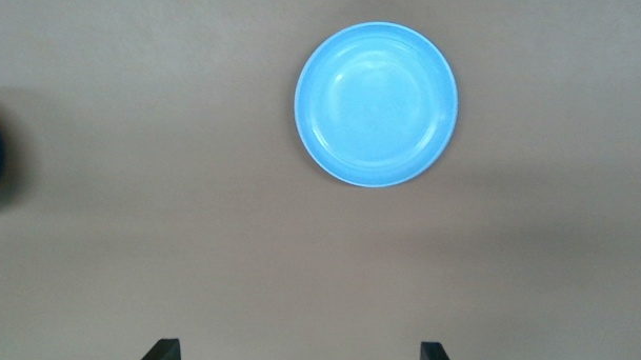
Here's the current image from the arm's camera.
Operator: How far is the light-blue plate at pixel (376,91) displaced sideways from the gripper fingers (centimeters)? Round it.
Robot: 7 to the right
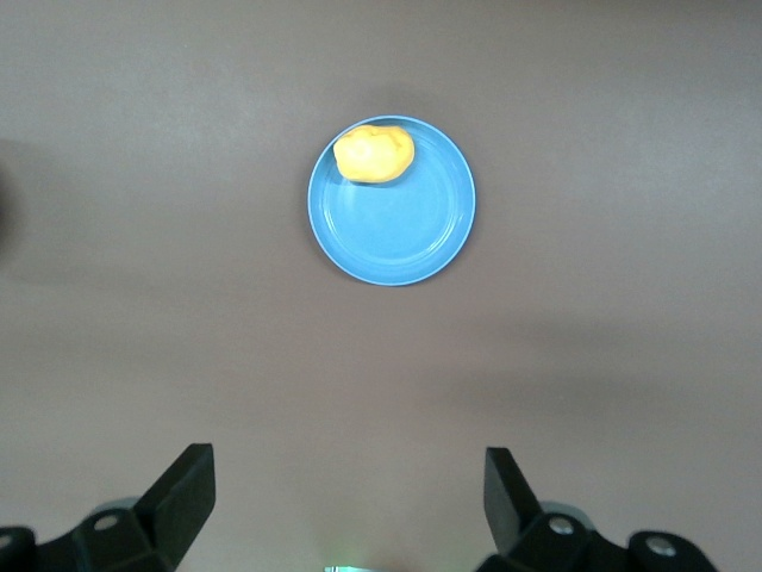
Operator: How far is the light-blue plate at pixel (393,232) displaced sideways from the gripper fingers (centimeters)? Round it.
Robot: 3 to the right
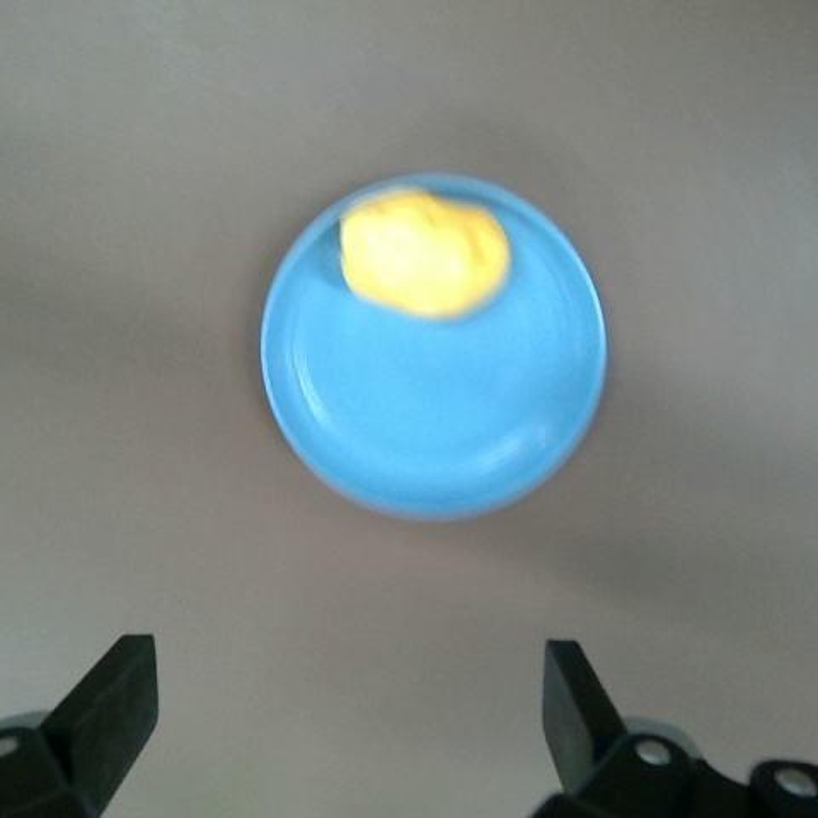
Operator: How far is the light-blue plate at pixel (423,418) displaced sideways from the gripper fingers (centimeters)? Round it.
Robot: 3 to the right
